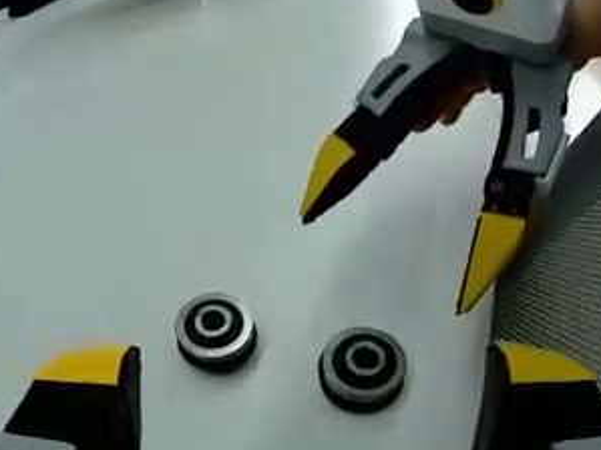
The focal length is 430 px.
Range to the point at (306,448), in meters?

0.187 meters

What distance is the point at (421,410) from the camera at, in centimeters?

19.9 centimeters

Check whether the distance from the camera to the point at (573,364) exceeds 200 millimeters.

no

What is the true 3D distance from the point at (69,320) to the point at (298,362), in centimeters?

14.3 centimeters

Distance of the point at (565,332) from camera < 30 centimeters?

yes

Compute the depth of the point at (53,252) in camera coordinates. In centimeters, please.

27.4 centimeters

